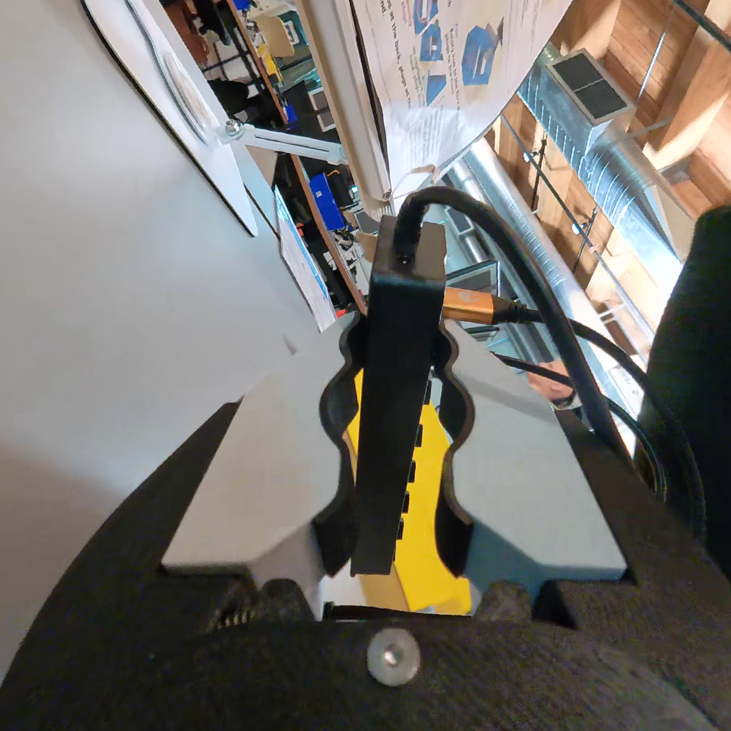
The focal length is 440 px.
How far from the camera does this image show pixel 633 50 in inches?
129.80

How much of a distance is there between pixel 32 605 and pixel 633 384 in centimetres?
527.3

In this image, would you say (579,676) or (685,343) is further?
(685,343)

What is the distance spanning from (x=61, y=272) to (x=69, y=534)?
85 mm

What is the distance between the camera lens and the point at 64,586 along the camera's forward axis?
0.213 ft

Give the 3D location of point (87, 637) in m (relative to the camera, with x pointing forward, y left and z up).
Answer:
(0.059, 0.035, -0.034)

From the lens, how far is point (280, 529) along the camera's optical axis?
0.07 meters

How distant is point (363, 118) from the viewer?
343mm

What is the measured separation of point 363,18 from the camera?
0.29 metres

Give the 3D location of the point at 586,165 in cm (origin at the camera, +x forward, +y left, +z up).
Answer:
(305.9, -163.4, 147.7)

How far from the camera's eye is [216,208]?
1.200ft

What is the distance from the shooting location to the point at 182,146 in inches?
13.59

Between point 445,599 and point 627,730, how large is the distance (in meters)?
0.47

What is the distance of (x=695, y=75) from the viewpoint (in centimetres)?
246.4

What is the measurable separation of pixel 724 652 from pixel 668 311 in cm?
16.9

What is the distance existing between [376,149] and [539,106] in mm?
3794

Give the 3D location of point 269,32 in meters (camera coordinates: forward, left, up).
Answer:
(3.877, 0.819, 2.938)

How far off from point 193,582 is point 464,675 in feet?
0.13

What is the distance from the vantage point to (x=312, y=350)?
11.3 cm
